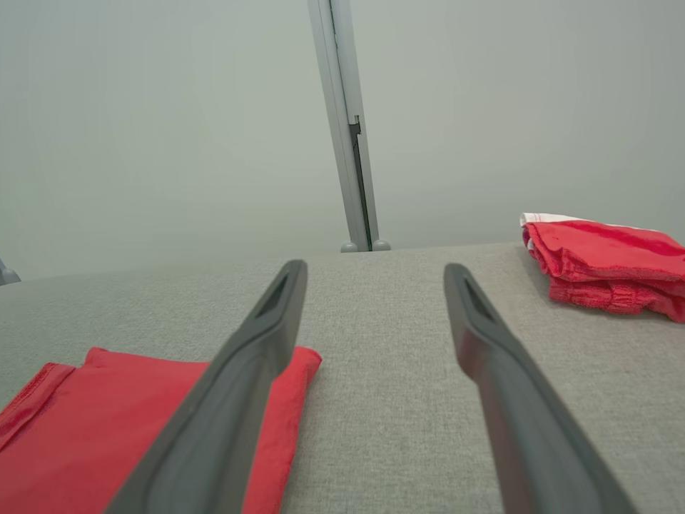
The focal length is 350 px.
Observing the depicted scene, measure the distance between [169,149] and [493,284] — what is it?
28.34 inches

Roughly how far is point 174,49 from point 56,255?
0.667 m

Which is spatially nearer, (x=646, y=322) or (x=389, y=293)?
(x=646, y=322)

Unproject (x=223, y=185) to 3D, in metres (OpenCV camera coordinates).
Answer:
(-0.257, -0.156, 0.782)

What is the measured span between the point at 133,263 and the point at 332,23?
2.446 ft

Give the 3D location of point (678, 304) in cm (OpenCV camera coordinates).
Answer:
(26.7, 3.8, 24.5)

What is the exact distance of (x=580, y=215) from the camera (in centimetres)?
65.4

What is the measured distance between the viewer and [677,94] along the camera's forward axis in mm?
525

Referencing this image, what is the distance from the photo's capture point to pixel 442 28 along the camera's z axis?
1.844ft

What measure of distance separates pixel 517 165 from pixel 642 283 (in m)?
0.441

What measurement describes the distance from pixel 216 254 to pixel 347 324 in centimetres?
62.8

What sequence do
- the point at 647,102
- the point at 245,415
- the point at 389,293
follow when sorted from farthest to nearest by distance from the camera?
the point at 647,102 → the point at 389,293 → the point at 245,415

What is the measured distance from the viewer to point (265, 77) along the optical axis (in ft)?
2.164

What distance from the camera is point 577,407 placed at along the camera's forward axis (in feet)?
0.676

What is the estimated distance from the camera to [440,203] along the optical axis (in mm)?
704

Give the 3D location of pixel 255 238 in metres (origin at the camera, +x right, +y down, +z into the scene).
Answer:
(-0.199, -0.044, 0.825)

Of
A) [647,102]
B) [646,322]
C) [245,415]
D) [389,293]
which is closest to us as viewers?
[245,415]

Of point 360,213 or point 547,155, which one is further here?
point 360,213

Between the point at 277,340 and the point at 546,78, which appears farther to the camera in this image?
the point at 546,78

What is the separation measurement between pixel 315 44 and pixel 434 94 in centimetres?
23.0

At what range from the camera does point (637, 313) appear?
0.260 metres

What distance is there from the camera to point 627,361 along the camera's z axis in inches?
8.99

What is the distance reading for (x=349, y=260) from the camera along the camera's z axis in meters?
0.456
